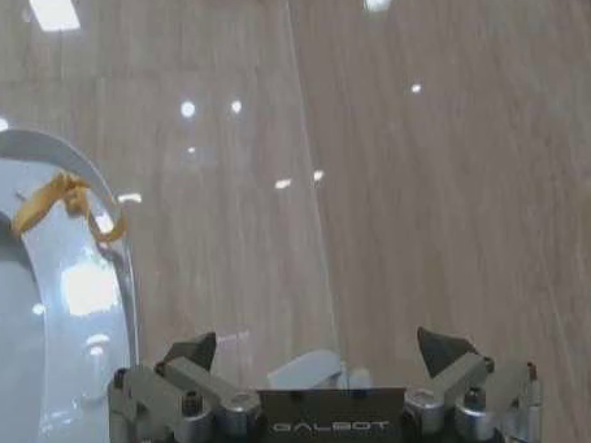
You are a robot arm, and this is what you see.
The camera is separated from the surface at (53,122) by 0.815 metres.
The nearer to the camera, of the surface at (289,191) and the surface at (359,359), is the surface at (359,359).
The surface at (53,122) lies at a distance from the surface at (78,363) of about 0.552 metres.
In the depth comparison of the surface at (170,8) and the surface at (78,363), the closer one is the surface at (78,363).
The surface at (318,299) sits 0.800 metres from the camera.
Measured in 3D, the distance from the surface at (473,165) to the surface at (359,359) is 0.388 metres.
From the lens, the surface at (473,165) is about 0.349 metres away.
